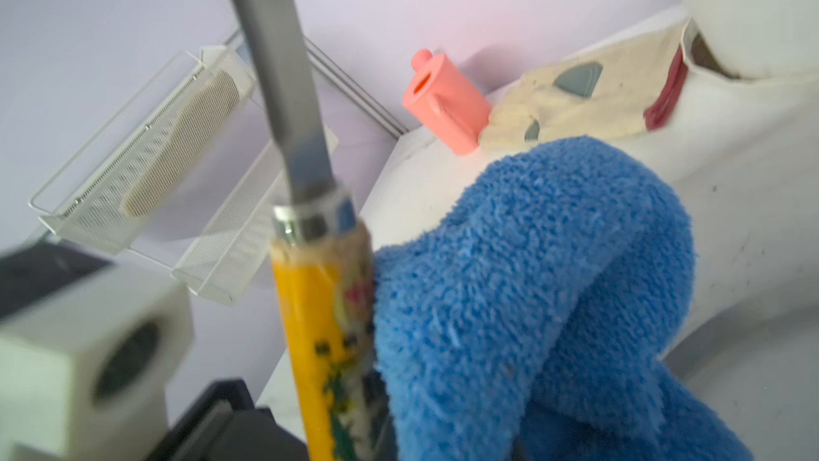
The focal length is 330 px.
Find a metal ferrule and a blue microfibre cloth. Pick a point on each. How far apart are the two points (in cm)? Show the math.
Metal ferrule: at (299, 225), depth ≈ 6.0 cm
Blue microfibre cloth: at (471, 294), depth ≈ 6.1 cm
Difference across the image ≈ 3.4 cm
Depth difference = 6.1 − 6.0 = 0.1 cm
Total distance = √(difference across the image² + depth difference²) = √(3.4² + 0.1²) = 3.4 cm
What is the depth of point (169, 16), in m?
0.610
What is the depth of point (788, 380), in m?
0.155
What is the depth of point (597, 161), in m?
0.080
